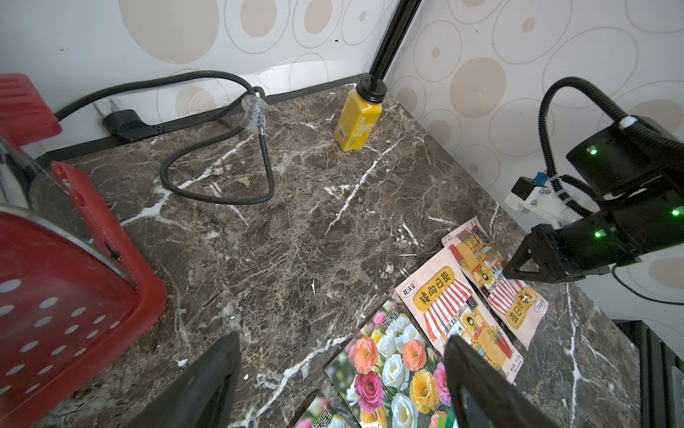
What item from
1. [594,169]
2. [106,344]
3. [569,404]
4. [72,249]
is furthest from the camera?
[569,404]

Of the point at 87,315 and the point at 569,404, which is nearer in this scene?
the point at 87,315

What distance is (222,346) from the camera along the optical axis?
85mm

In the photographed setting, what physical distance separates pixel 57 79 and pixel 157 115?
0.309ft

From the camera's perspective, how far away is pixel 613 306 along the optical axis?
47.9cm

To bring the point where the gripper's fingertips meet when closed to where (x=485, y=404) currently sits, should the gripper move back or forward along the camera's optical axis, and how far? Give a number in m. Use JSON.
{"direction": "back", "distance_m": 0.026}

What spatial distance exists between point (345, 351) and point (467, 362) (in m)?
0.204

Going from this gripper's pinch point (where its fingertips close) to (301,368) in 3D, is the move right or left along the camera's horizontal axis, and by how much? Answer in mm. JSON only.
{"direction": "left", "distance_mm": 38}

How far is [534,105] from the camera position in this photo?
17.25 inches

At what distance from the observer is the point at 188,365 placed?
8.35 inches

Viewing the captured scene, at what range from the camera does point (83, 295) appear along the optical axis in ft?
0.432

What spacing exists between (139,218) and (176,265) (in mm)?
66

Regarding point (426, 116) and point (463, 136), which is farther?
point (426, 116)

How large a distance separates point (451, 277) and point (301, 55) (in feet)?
1.448

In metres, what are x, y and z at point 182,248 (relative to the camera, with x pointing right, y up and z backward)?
(-0.167, -0.035, -0.255)

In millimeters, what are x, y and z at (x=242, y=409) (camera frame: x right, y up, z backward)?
(-85, -161, -210)

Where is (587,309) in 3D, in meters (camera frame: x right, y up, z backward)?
(0.442, -0.160, -0.425)

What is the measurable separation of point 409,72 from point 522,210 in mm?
385

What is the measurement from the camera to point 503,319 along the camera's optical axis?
352 mm

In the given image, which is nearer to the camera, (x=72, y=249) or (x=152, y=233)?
(x=72, y=249)

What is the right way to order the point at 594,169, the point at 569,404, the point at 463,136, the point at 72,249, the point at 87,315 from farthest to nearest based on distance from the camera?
the point at 463,136, the point at 569,404, the point at 594,169, the point at 87,315, the point at 72,249

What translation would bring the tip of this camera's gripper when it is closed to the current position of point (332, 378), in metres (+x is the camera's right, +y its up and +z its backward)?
(-0.008, -0.105, -0.146)

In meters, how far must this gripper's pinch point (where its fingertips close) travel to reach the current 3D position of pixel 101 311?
0.161

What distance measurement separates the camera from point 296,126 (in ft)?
1.310

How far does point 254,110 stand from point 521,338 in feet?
1.520

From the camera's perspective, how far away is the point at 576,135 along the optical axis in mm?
418

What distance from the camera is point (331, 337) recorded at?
10.31 inches
